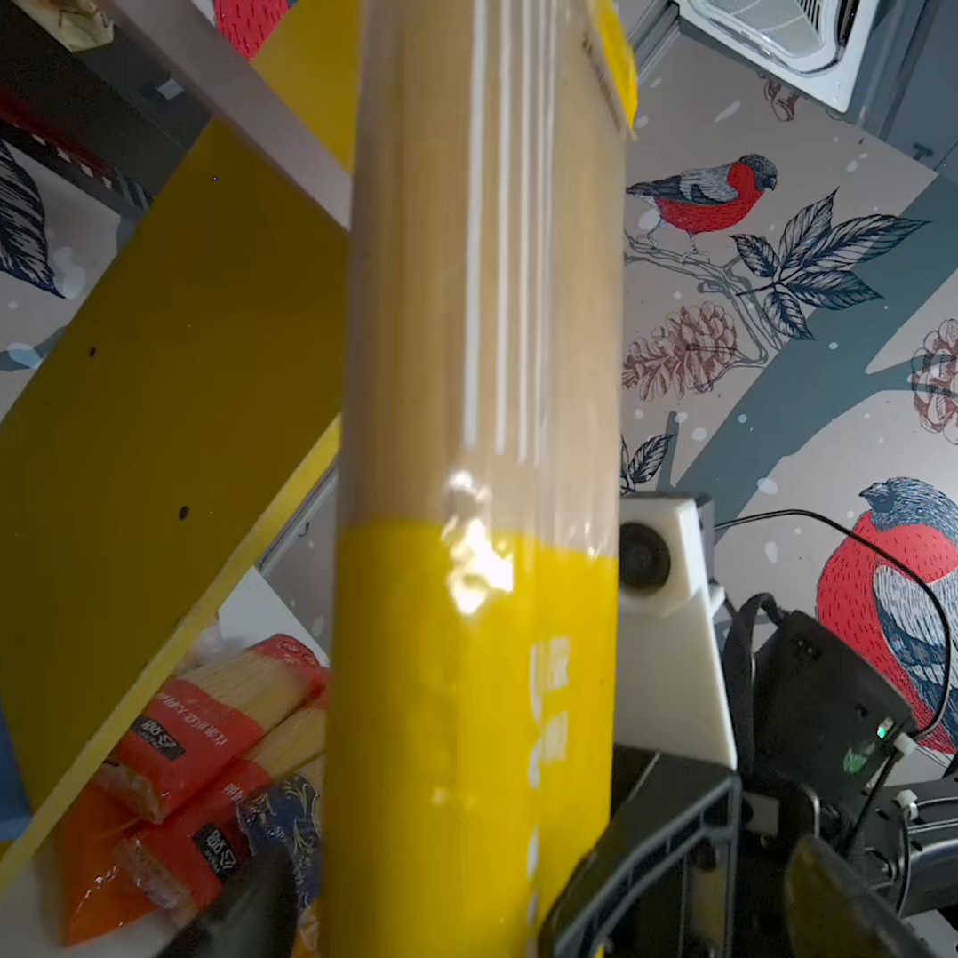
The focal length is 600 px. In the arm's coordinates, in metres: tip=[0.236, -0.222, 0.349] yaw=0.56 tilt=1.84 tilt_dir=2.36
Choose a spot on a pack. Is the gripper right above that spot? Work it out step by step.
Pack: at (482, 647)
Where the gripper would land: (532, 866)
Offset right in the picture ≈ -0.028 m
Offset up in the picture ≈ -0.009 m (measured parallel to the ground, though from here the point appears above the landing spot)
Picture right, in the arm's axes = (cos(yaw), sin(yaw)) = (cos(0.56), sin(0.56)) = (0.847, 0.531)
Picture up, in the arm's axes = (-sin(yaw), cos(yaw)) = (-0.531, 0.847)
Move = offset right · picture right + offset up · picture up = -0.028 · (0.847, 0.531) + (-0.009) · (-0.531, 0.847) = (-0.019, -0.022) m
New position = tip + move = (0.236, -0.222) + (-0.019, -0.022) = (0.217, -0.244) m
Length of the move = √((-0.019)² + (-0.022)²) = 0.029 m
Lined up (within 0.02 m)? 0.029 ≥ 0.02, so no
